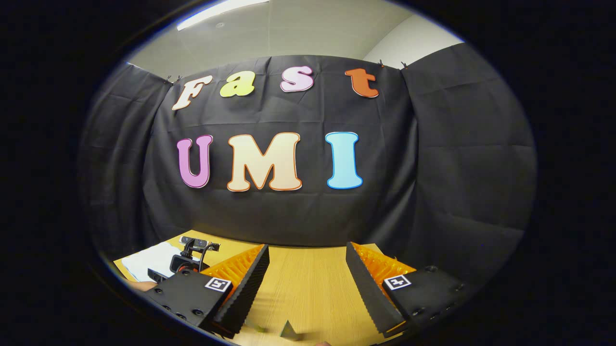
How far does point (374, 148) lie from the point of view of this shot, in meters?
0.728 meters
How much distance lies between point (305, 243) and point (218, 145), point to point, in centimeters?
73.3 centimeters
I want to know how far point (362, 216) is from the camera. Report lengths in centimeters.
74.0 centimeters
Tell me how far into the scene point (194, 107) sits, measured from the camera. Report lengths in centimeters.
67.5 centimeters
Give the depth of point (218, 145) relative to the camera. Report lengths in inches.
26.8 inches
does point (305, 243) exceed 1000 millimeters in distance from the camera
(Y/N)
N
